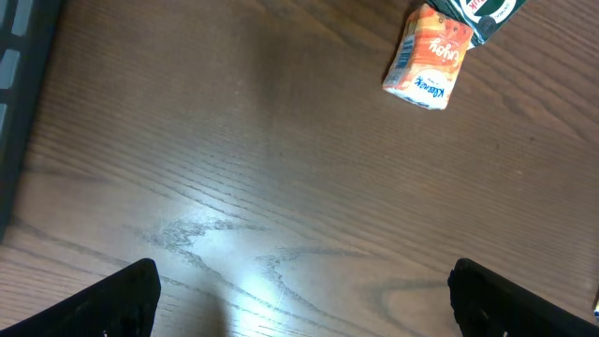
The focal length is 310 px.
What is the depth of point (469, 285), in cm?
8.5
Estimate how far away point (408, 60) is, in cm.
25.1
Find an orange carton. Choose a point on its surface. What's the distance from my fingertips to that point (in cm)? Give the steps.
Where the fingertips would meet: at (298, 276), depth ≈ 9.5 cm
Orange carton: at (421, 79), depth ≈ 25.1 cm
Forward = object depth − fingertip depth = 25.1 − 9.5 = 15.6 cm
Right of the fingertips ≈ 10.1 cm
Down from the fingertips ≈ -10.9 cm
Straight-line distance = √(forward² + right² + down²) = √(15.6² + 10.1² + (-10.9)²) = 21.5 cm
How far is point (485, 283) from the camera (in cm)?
7.8
